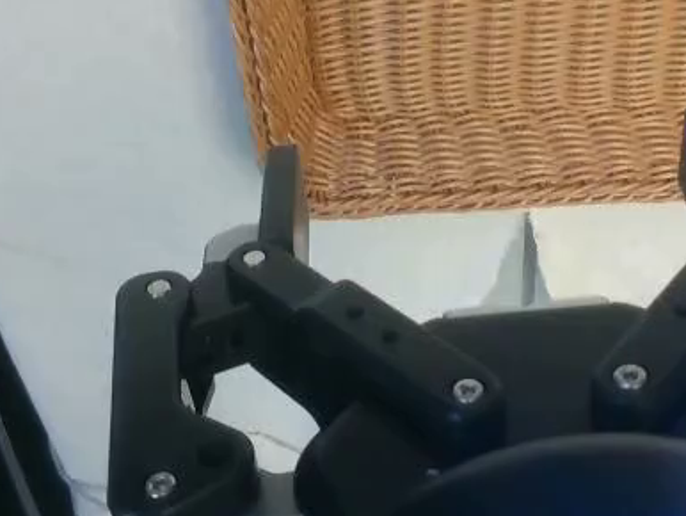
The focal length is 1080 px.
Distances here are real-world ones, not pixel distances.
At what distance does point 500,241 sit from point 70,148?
27.8 centimetres

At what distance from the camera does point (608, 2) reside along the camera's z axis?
576 millimetres

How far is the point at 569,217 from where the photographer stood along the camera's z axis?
2.258 ft

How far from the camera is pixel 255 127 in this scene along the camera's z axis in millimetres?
568

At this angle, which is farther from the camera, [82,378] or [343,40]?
[82,378]

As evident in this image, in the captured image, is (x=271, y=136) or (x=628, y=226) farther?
(x=628, y=226)

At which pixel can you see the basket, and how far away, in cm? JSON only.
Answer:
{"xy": [544, 31], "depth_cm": 58.8}

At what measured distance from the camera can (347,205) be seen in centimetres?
61.0

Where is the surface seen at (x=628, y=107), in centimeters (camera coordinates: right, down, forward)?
(16.3, -8.6, 62.0)

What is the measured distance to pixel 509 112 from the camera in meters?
0.626

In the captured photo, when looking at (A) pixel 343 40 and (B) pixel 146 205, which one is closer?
(A) pixel 343 40

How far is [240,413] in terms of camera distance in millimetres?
846

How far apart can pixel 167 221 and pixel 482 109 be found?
221mm

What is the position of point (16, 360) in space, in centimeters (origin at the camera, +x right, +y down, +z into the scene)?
(-24.2, 7.6, 80.8)

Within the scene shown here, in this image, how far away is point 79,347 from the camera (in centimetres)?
79.8

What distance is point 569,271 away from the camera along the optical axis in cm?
71.7

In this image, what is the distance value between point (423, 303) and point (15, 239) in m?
0.278

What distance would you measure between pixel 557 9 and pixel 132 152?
0.268m
